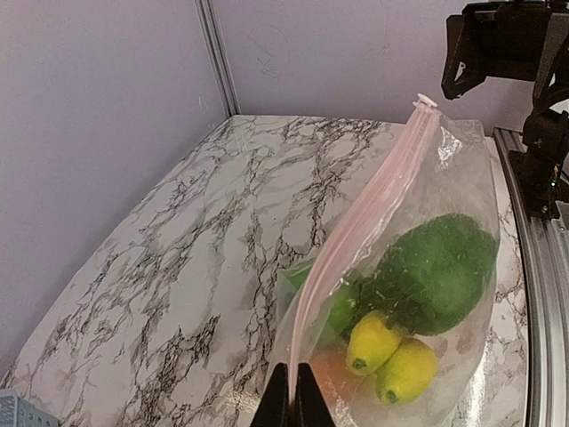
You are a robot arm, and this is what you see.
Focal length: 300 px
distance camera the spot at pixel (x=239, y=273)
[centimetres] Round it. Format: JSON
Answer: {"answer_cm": 41}
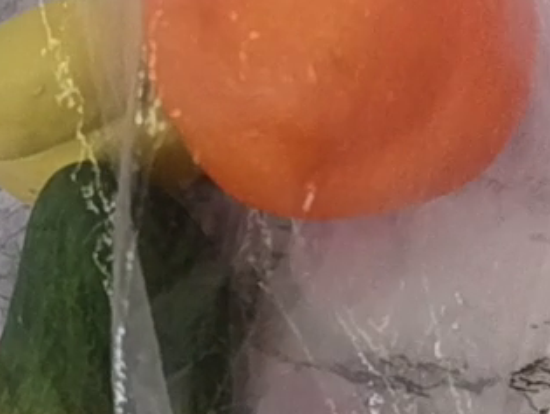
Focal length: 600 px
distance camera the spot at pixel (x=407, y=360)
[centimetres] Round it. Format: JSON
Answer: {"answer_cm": 13}
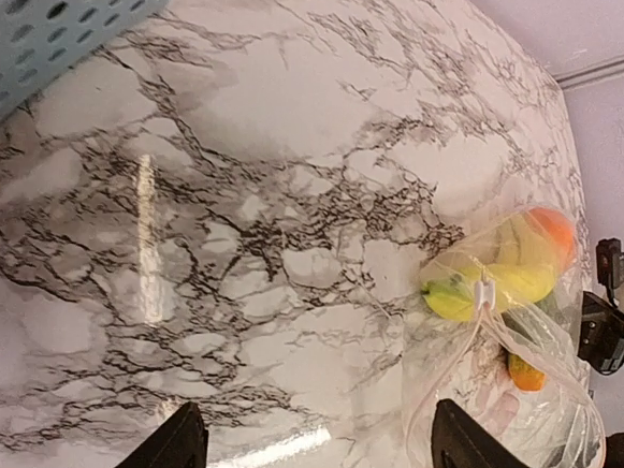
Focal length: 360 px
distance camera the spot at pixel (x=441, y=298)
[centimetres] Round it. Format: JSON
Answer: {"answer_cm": 24}
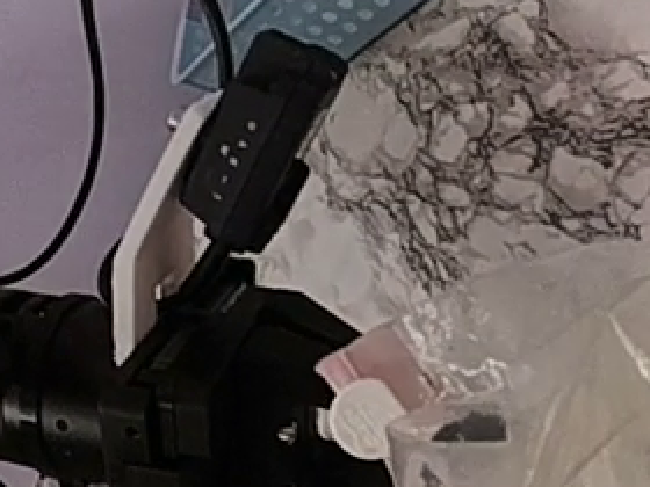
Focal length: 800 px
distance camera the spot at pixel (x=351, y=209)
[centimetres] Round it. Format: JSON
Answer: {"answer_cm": 46}
